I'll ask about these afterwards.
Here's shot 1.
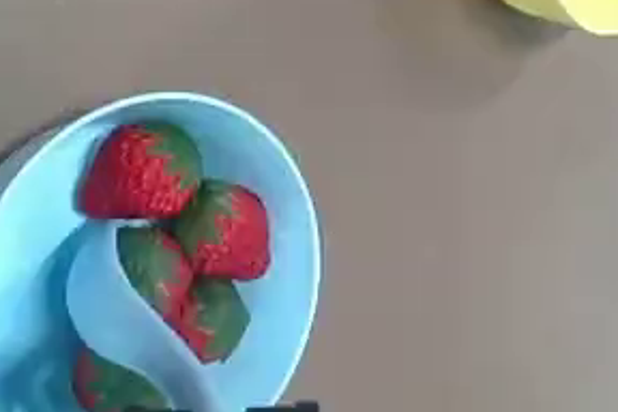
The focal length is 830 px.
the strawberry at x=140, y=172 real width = 4 cm
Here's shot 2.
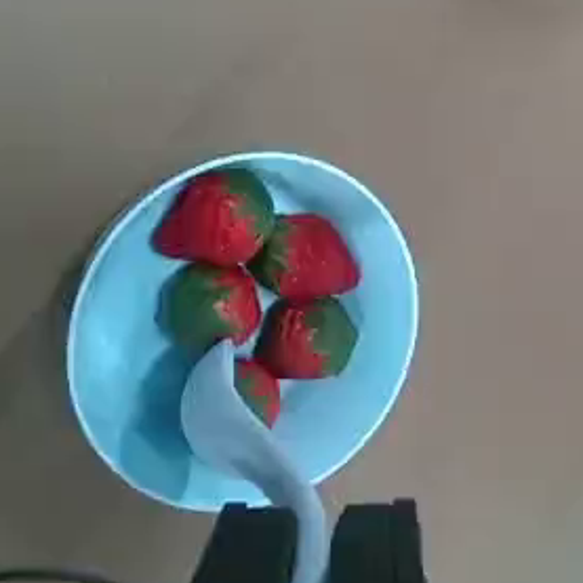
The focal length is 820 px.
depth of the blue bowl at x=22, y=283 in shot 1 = 25 cm
